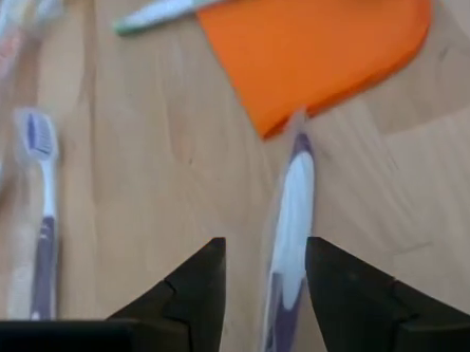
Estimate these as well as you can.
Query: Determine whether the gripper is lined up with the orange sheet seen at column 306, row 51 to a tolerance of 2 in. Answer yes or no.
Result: no
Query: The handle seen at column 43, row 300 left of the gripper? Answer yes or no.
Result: yes
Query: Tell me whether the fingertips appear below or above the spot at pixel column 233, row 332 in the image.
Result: The fingertips appear above the spot at pixel column 233, row 332 in the image.
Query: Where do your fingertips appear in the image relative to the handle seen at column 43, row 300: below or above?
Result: The fingertips appear above the handle seen at column 43, row 300 in the image.
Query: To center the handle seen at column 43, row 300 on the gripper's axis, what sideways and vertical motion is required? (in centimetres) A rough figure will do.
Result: Shift 10 cm left and 5 cm down.
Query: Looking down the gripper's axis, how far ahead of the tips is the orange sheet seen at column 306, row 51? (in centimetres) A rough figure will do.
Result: The orange sheet seen at column 306, row 51 is 8 cm ahead.
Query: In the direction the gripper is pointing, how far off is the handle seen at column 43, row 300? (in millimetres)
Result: That'd be 38 mm.
